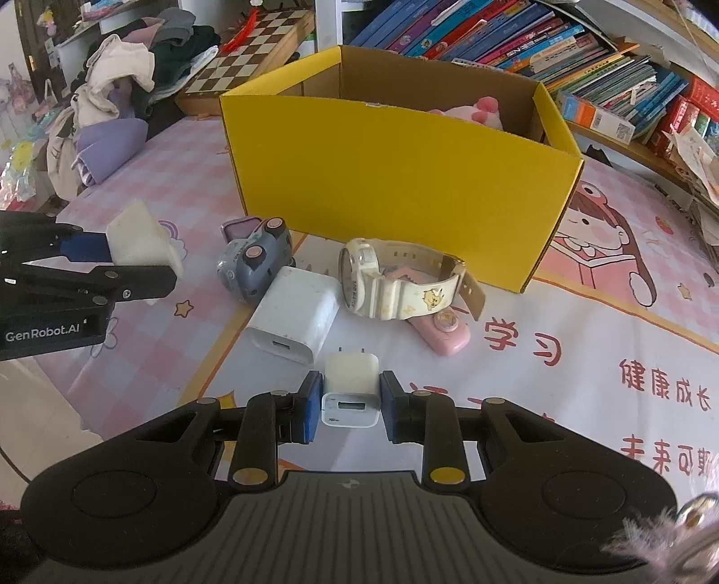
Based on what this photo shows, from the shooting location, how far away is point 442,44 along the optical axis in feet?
1.469

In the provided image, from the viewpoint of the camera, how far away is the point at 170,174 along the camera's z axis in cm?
35.1

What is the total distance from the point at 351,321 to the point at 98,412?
0.622 ft

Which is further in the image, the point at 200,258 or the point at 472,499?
the point at 200,258

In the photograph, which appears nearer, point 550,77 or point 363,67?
point 363,67

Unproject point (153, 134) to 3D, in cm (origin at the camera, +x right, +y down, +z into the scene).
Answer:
(-32.0, -27.2, 43.9)

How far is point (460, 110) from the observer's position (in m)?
0.291

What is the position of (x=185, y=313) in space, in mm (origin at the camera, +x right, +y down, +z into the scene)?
(-118, 10, 225)

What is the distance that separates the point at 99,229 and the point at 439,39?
0.598m

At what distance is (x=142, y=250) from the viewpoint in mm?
152

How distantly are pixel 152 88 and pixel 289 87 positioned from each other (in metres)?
0.339

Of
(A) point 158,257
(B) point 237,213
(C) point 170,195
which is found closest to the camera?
(A) point 158,257

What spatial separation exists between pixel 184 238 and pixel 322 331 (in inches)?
6.75

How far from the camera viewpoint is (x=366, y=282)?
0.620 feet

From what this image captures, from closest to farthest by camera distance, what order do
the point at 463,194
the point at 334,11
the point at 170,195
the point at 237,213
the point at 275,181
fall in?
the point at 463,194
the point at 275,181
the point at 237,213
the point at 170,195
the point at 334,11

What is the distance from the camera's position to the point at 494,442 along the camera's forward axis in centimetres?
6.9

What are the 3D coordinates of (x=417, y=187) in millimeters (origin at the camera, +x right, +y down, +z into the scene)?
(44, -69, 199)

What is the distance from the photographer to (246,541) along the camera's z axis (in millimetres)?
38

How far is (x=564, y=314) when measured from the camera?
8.66 inches

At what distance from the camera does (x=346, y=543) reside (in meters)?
0.039

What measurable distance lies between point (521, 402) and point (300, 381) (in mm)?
136

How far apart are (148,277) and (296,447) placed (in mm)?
120

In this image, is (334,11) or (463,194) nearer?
(463,194)
